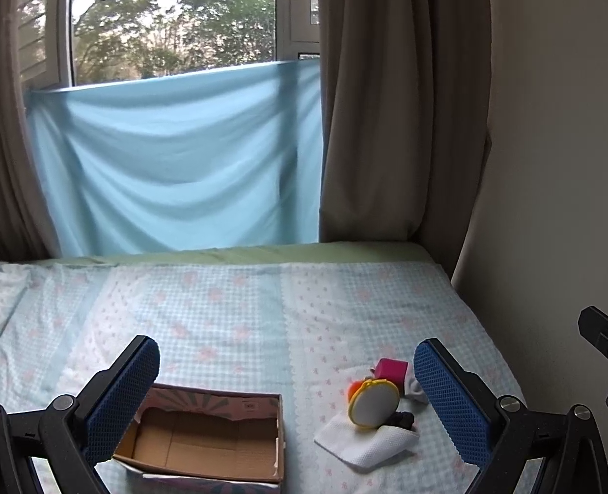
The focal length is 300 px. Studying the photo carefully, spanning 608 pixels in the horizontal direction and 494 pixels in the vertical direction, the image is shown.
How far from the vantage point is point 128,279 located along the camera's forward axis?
0.87m

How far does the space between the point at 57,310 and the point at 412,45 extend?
53.66 inches

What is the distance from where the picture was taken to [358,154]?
92.5 centimetres

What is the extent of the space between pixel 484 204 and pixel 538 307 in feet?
1.34

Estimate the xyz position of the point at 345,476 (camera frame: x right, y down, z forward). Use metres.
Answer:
(0.082, 0.421, 0.436)

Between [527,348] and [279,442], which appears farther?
[527,348]

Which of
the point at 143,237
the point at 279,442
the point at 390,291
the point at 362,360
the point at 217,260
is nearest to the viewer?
the point at 279,442

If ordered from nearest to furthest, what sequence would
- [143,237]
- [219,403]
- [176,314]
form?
[219,403]
[176,314]
[143,237]

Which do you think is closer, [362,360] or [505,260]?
[362,360]

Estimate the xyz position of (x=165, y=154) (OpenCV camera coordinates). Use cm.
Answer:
(-52.8, -35.7, 103.5)

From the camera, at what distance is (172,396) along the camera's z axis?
0.50 metres

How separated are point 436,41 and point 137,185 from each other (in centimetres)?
121.7

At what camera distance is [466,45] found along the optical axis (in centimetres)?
70.7

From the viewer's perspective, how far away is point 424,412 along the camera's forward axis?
1.776 ft

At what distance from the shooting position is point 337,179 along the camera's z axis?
0.97 metres

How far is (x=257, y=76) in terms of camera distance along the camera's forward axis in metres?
0.94

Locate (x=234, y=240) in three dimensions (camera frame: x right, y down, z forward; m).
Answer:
(-0.301, -0.030, 1.281)

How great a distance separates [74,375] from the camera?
1.803 ft

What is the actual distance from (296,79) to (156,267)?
0.82 meters

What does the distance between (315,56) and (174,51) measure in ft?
1.70

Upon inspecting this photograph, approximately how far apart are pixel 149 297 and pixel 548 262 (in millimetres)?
1162

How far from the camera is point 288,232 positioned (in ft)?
4.23

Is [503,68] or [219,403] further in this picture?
[503,68]
